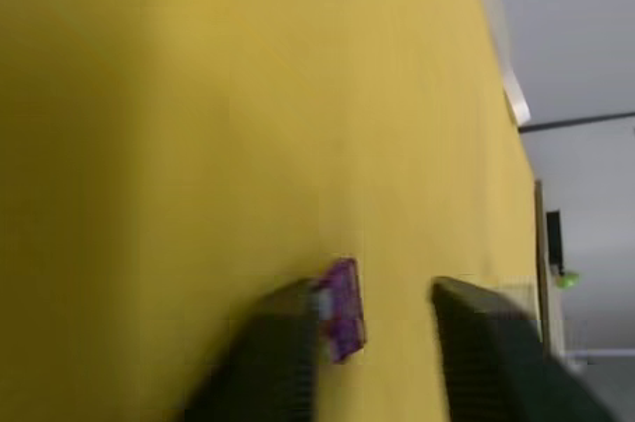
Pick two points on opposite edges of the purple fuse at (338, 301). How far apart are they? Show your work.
True size ~ 1.9 cm
Endpoints: (333, 264), (346, 357)
Size in the image = sqrt((346 - 333)**2 + (357 - 264)**2) = 94 px
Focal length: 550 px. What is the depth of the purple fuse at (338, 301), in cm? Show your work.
Depth = focal length * true size / size in the image = 550 * 1.9 / 94 = 11.1 cm
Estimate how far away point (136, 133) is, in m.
0.073
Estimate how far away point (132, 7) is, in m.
0.074
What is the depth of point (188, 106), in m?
0.082
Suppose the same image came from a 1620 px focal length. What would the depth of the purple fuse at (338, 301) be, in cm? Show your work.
Depth = focal length * true size / size in the image = 1620 * 1.9 / 94 = 32.7 cm
